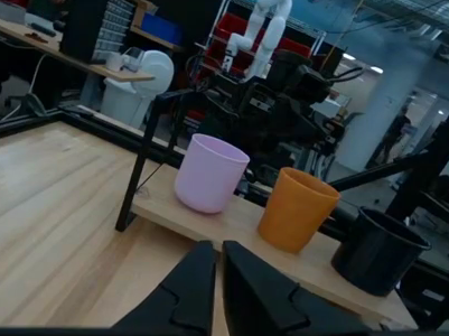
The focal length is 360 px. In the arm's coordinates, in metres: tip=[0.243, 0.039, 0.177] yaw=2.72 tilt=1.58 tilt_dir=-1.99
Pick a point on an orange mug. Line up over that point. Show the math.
Orange mug: at (302, 201)
Spot straight below the gripper: below the image
Offset right in the image ≈ 0.169 m
Offset up in the image ≈ 0.358 m
Image right, in the arm's axes = (cos(yaw), sin(yaw)) = (cos(2.72), sin(2.72)) = (-0.912, 0.409)
Image up, in the arm's axes = (-sin(yaw), cos(yaw)) = (-0.409, -0.912)
Move = offset right * image right + offset up * image up = 0.169 * (-0.912, 0.409) + 0.358 * (-0.409, -0.912) = (-0.301, -0.257) m
New position = tip + move = (0.243, 0.039) + (-0.301, -0.257) = (-0.058, -0.218) m
Distance to move = sqrt((-0.301)^2 + (-0.257)^2) = 0.396 m
Lined up before moving (within 0.02 m)? 0.396 >= 0.02, so no
